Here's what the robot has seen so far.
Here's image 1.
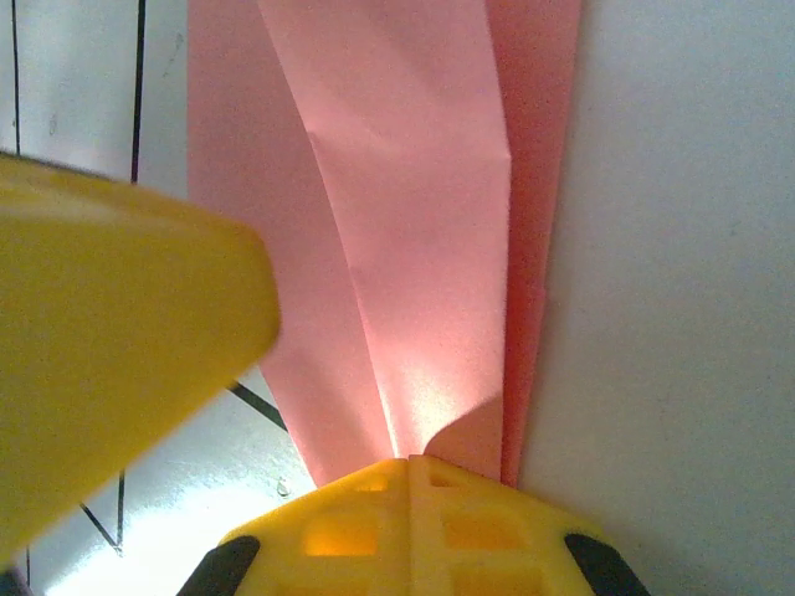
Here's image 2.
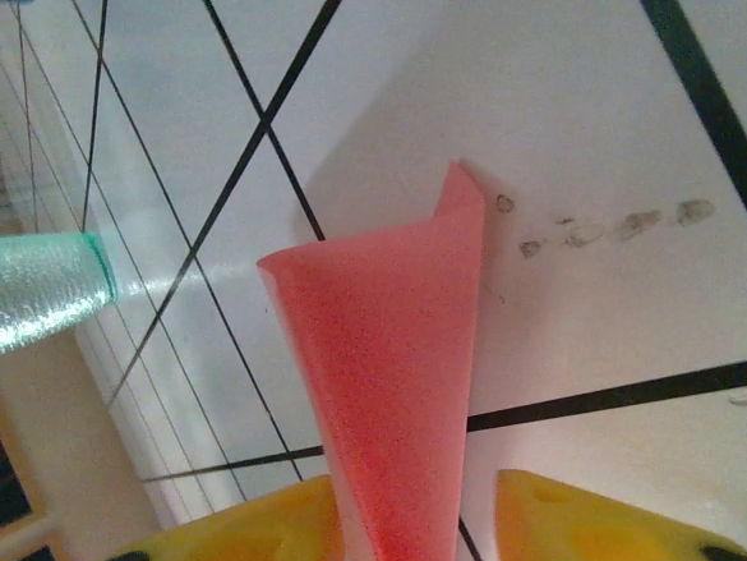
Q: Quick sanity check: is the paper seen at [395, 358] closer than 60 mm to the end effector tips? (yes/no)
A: Yes.
